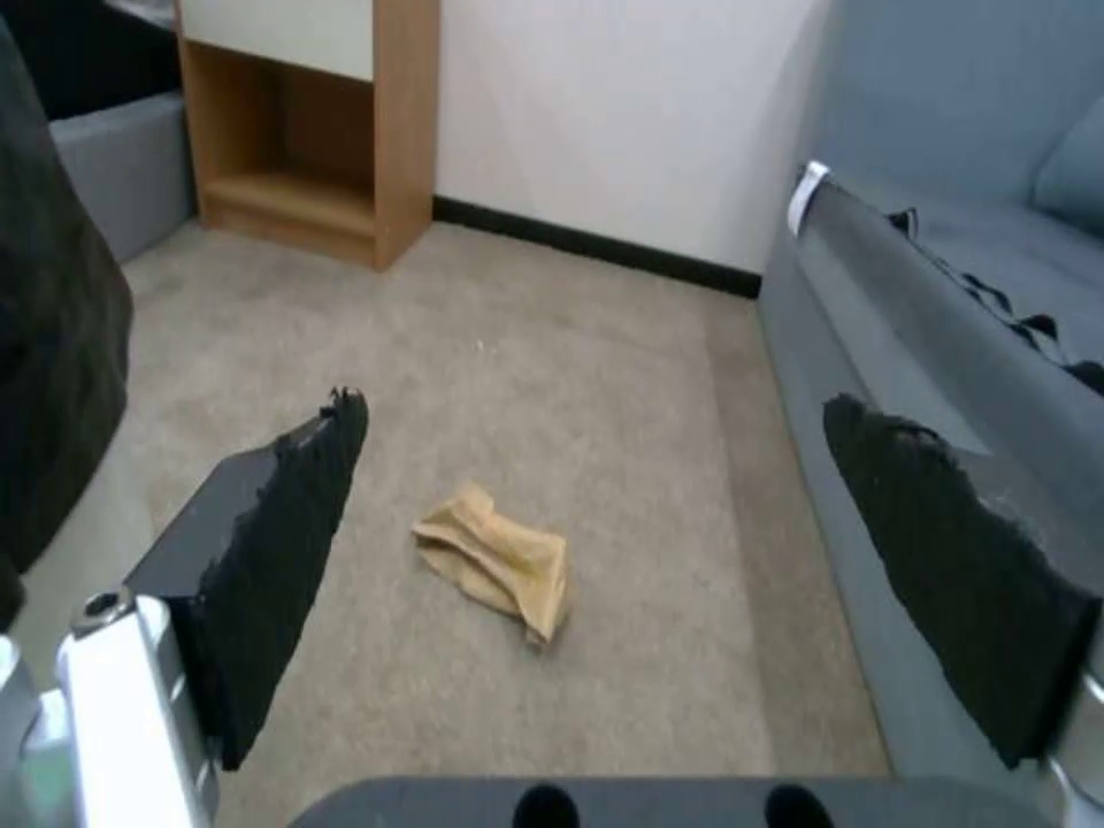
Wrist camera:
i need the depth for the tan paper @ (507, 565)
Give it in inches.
Approx. 22.9 inches

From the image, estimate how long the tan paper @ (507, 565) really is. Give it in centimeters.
Approx. 16.6 centimeters

